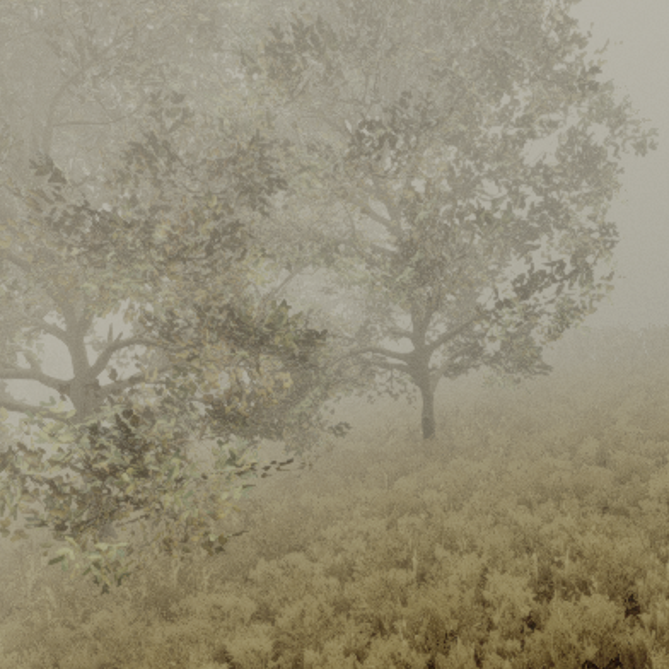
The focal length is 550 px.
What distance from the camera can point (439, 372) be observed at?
45.6 feet

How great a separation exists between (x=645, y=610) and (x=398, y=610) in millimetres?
2608

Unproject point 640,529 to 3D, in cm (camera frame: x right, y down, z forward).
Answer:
(421, 269, 681)

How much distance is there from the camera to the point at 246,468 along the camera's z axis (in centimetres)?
730

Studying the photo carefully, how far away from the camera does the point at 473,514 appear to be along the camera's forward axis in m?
8.48

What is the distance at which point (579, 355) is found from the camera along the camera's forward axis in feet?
96.6

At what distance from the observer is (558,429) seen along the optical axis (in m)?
12.8

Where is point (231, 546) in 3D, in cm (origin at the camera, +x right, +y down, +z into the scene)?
(-152, 327, 837)

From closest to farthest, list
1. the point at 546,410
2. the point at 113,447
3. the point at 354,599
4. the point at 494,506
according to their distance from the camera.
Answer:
the point at 354,599 → the point at 494,506 → the point at 113,447 → the point at 546,410

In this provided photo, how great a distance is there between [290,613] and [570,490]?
5.06 m

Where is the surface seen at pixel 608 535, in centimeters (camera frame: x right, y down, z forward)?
(341, 250, 622)

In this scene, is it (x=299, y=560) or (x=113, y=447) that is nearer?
(x=299, y=560)

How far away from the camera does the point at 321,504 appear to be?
9607mm

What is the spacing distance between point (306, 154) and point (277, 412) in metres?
5.49

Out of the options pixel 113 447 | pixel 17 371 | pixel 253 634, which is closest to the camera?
pixel 253 634

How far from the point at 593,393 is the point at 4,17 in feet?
57.7

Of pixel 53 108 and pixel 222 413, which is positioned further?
pixel 53 108

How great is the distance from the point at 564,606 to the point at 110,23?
1222 cm

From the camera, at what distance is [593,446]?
10.5m

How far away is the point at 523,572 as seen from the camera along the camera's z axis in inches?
242

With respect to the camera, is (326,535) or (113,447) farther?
(113,447)

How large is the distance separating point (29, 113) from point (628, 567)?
12.1 m

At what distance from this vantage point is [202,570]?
7565 mm
